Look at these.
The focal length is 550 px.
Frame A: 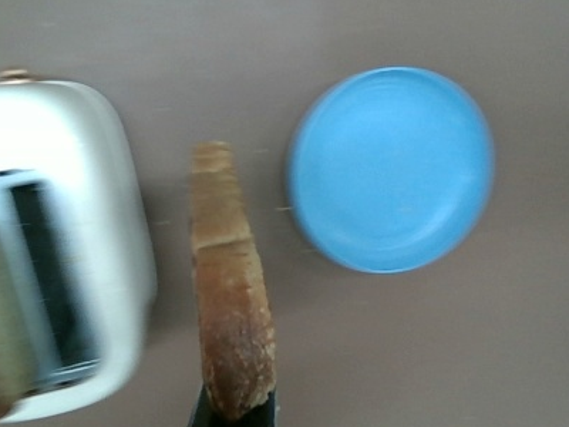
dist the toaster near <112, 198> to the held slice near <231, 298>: 257 mm.
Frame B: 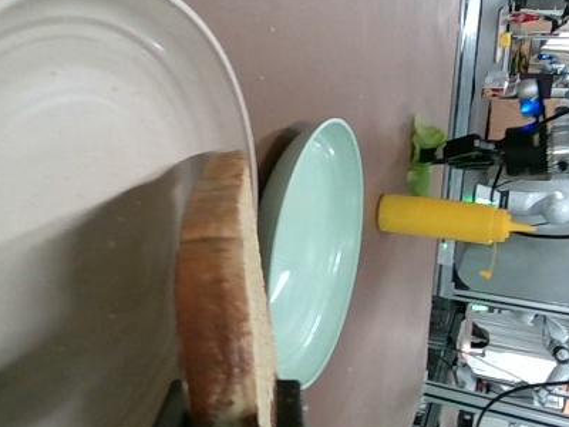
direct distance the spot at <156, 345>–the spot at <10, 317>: 90 mm.
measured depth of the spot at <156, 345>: 255 mm.
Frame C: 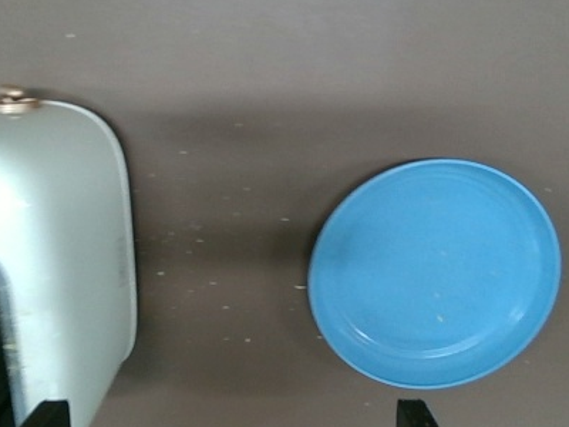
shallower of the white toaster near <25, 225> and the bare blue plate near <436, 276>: The white toaster.
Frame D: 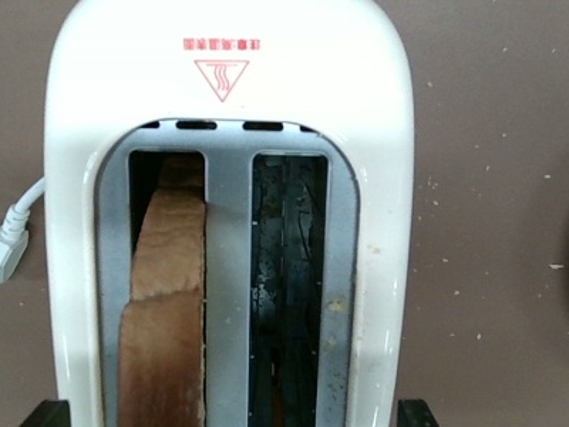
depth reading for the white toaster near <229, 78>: 172 mm.
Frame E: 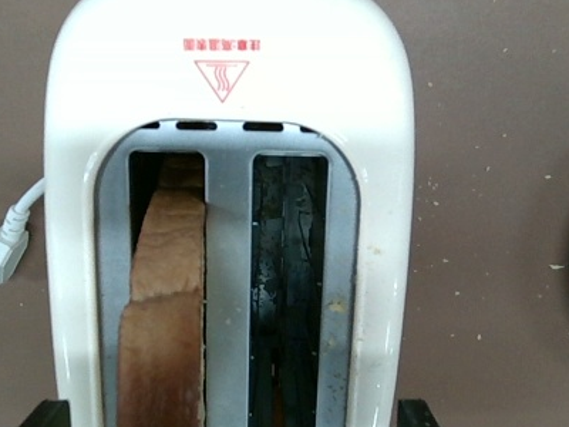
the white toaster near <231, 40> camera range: 169 mm.
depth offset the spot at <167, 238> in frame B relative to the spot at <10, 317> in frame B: 80 mm.
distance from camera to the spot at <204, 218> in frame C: 445 mm.
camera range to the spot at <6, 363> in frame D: 365 mm.
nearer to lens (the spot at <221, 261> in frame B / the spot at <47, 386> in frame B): The spot at <221, 261> in frame B.
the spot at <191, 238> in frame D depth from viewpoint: 160 mm.
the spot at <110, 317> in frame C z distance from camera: 382 mm.
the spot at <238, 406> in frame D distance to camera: 205 mm.
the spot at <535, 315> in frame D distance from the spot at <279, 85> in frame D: 283 mm.
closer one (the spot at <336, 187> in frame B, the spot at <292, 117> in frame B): The spot at <292, 117> in frame B.
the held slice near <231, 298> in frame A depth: 138 mm.
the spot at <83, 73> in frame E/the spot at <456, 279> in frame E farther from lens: The spot at <456, 279> in frame E.
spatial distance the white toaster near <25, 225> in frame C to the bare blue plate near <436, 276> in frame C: 317 mm.
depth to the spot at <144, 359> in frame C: 485 mm.
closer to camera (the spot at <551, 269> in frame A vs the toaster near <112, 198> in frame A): The toaster near <112, 198> in frame A.
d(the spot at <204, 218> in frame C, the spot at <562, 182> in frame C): 288 mm.
